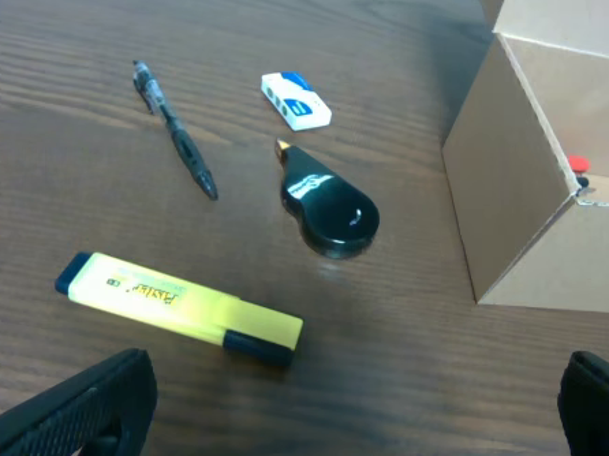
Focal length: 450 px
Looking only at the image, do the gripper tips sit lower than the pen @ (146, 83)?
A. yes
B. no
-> A.
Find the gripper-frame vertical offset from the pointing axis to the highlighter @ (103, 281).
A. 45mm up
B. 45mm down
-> B.
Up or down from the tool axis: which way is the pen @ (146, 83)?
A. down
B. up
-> B.
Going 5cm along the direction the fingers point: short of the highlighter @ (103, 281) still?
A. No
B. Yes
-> B.
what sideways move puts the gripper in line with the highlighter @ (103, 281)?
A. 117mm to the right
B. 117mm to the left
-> B.
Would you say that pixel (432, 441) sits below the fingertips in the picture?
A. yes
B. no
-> A.
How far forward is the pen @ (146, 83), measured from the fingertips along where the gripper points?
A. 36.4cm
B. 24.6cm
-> B.
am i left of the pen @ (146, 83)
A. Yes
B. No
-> B.
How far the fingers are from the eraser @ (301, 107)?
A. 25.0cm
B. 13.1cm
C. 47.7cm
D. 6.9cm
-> A.
